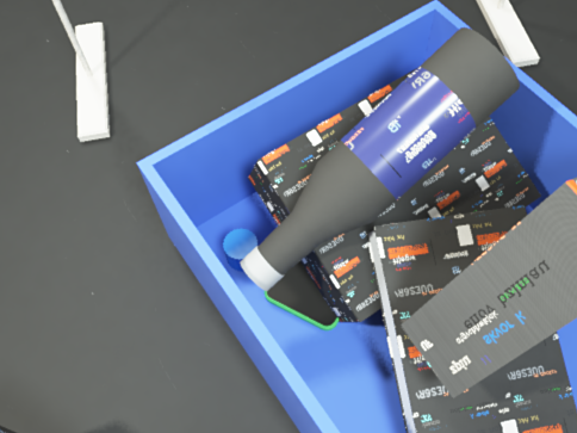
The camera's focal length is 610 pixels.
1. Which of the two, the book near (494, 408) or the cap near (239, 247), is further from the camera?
the cap
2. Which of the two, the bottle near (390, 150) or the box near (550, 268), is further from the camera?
the bottle
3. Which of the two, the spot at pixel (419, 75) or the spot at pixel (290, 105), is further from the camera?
the spot at pixel (290, 105)
